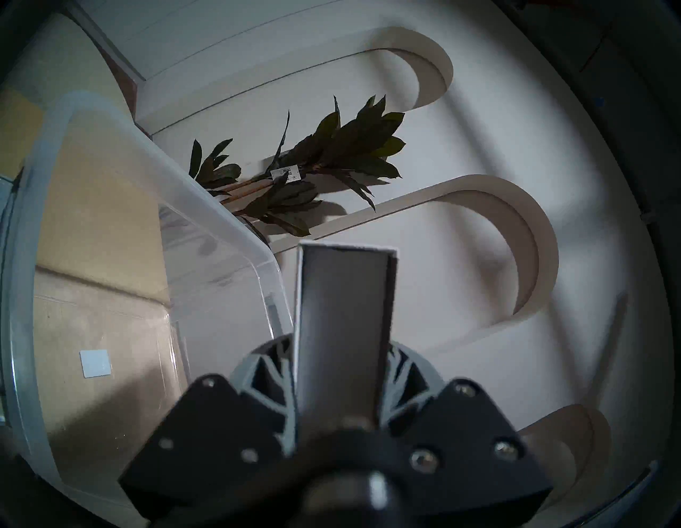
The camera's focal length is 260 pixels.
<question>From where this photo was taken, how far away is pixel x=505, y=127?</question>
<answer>The estimated depth of pixel x=505, y=127 from the camera is 4.4 feet.</answer>
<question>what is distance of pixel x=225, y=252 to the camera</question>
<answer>Pixel x=225, y=252 appears at a camera distance of 1.3 feet.</answer>
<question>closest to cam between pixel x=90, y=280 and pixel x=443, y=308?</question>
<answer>Between pixel x=90, y=280 and pixel x=443, y=308, the lens is nearest to pixel x=90, y=280.</answer>
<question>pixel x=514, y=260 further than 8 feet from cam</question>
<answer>No</answer>
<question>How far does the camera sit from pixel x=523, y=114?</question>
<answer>Pixel x=523, y=114 lies at roughly 4.4 feet from the camera.</answer>
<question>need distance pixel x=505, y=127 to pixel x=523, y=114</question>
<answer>The 3D distance between pixel x=505, y=127 and pixel x=523, y=114 comes to 0.6 feet.</answer>
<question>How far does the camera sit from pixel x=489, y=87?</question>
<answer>Pixel x=489, y=87 sits 4.6 feet from the camera.</answer>
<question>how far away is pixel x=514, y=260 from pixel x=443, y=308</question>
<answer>distance from pixel x=443, y=308 to pixel x=514, y=260 is roughly 1.7 feet</answer>
